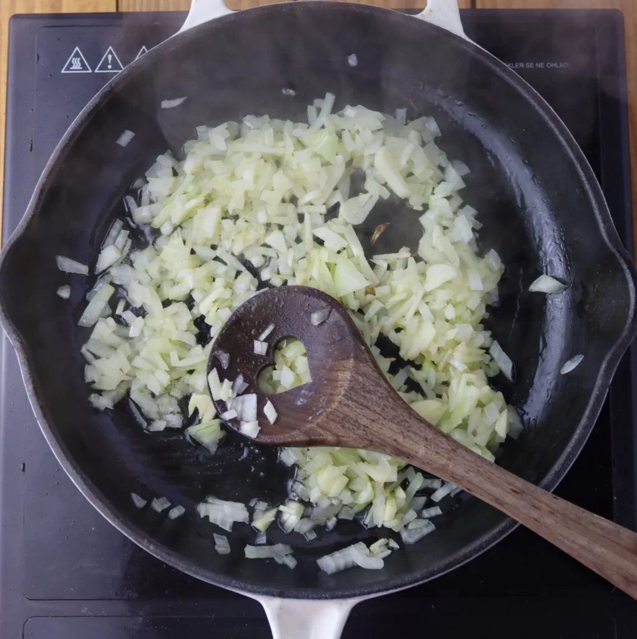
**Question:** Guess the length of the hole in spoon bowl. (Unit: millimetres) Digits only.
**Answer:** 25

